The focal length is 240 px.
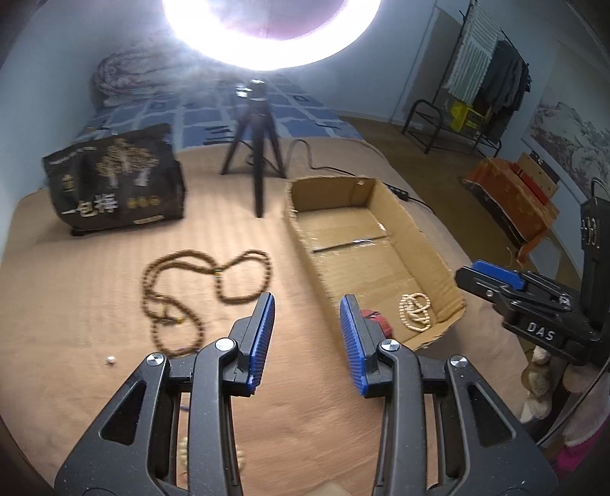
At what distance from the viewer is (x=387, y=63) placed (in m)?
1.409

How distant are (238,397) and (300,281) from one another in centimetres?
16.2

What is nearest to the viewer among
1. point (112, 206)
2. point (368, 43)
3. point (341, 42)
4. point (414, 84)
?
point (341, 42)

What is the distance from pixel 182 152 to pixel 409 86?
206.8cm

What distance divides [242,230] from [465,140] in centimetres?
296.8

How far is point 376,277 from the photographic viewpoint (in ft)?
1.040

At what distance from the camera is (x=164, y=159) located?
0.831ft

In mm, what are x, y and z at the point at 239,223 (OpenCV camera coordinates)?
(-99, -27, 343)

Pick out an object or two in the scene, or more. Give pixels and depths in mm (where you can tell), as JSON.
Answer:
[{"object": "wall painting", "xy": [568, 130]}, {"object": "blue checked quilt", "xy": [214, 115], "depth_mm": 619}, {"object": "brown bead necklace", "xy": [220, 287]}, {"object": "cardboard box", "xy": [427, 244], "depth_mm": 305}, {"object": "bed", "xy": [76, 290]}, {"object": "clothes rack", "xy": [492, 73]}]

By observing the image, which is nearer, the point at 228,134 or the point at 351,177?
the point at 351,177

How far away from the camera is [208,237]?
31.2cm

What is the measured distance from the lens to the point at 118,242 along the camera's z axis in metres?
0.269

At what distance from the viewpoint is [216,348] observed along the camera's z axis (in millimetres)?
75

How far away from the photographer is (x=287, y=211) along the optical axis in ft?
1.017

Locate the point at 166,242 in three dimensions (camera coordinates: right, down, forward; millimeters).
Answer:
(-197, 2, 291)

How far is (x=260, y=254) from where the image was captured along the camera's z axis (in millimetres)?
299

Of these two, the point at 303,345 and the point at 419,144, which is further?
the point at 419,144

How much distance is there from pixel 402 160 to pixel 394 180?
103.4 centimetres
